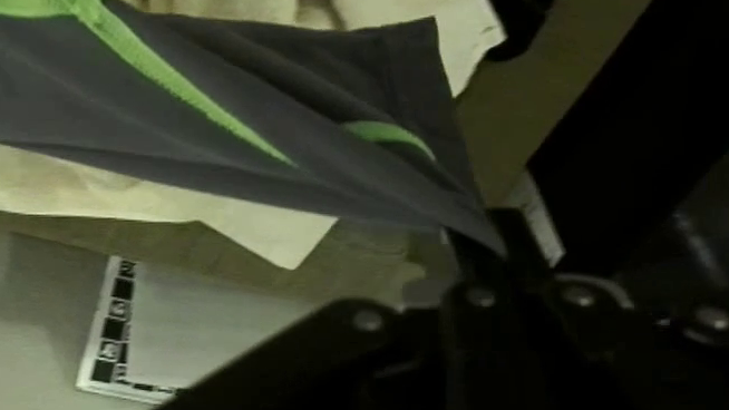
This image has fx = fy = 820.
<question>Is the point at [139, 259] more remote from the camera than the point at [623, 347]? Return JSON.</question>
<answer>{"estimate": true}</answer>
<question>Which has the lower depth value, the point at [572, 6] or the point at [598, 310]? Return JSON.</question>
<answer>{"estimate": "point at [598, 310]"}</answer>
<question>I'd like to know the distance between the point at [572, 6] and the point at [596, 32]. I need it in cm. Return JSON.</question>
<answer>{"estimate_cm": 4.1}</answer>
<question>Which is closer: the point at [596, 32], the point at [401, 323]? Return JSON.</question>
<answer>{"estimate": "point at [401, 323]"}</answer>
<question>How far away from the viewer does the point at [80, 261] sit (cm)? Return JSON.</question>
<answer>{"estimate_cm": 79.0}</answer>
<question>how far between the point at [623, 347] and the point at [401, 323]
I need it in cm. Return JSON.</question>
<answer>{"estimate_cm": 3.3}</answer>
